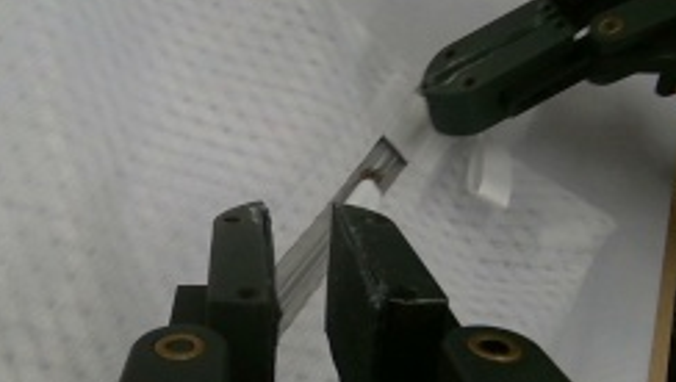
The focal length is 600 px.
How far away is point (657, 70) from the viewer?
0.585 ft

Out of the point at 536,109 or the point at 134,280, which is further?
the point at 536,109

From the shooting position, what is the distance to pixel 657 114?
0.975 feet

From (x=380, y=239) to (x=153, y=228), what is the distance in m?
0.07

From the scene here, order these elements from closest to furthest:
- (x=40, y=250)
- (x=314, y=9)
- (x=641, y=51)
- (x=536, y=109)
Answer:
1. (x=40, y=250)
2. (x=641, y=51)
3. (x=314, y=9)
4. (x=536, y=109)

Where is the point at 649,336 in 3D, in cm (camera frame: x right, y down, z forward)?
(10.7, 5.2, 22.6)

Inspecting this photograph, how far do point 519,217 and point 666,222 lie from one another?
0.09 meters

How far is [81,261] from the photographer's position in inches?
5.04

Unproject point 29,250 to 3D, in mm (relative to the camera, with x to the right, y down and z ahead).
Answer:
(-68, 13, 123)

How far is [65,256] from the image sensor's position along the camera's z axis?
0.415 feet

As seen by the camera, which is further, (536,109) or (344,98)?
(536,109)

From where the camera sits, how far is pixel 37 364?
0.371 ft

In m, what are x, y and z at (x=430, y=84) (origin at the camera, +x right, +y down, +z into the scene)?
(0.025, -0.030, 0.184)

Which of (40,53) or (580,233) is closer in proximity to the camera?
(40,53)

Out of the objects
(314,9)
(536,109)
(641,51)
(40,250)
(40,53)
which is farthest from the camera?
(536,109)

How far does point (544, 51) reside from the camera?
17.4cm

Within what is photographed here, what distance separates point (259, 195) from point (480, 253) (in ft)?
0.25

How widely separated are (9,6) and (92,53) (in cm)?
2.4

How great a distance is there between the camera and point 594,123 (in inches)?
10.52

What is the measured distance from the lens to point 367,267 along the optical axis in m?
0.09

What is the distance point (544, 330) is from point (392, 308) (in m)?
0.13

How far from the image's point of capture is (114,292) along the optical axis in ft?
0.42

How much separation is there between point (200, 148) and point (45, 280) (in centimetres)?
5.6
